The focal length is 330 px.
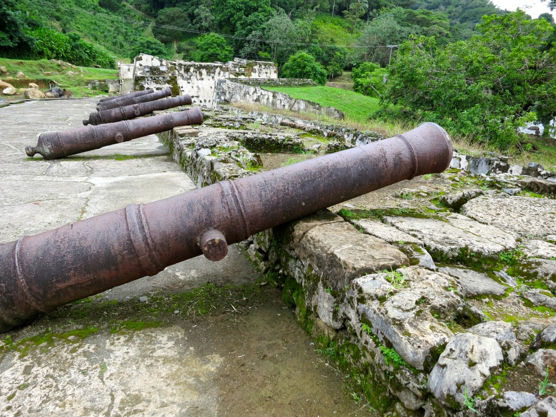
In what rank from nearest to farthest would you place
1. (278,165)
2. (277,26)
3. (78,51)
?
(278,165), (78,51), (277,26)

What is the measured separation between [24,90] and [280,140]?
19338 millimetres

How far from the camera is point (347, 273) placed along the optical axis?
177 cm

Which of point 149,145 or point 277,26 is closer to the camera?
point 149,145

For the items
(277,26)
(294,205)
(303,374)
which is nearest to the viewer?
(303,374)

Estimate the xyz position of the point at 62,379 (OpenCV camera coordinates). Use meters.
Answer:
(-1.13, 0.90, 1.72)

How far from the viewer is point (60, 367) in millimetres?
1795

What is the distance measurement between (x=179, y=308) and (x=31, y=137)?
8.47 m

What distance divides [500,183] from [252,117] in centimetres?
722

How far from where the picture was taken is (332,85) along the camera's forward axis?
3831 centimetres

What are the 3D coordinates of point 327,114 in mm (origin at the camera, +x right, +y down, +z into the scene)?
(2951, -5596, 19547)

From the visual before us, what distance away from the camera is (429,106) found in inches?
550

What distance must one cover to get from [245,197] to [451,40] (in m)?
52.8

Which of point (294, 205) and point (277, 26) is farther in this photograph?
point (277, 26)

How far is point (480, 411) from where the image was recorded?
1.09 meters

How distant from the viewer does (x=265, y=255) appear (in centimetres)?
277

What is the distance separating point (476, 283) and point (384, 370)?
37.7 inches

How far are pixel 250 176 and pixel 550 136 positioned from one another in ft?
53.2

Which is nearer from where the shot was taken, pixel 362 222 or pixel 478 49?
pixel 362 222

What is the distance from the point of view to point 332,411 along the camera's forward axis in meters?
1.57

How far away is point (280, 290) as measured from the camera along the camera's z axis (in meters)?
2.55

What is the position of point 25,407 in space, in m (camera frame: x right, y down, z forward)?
(-1.21, 0.95, 1.57)

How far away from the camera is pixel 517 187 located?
372 centimetres
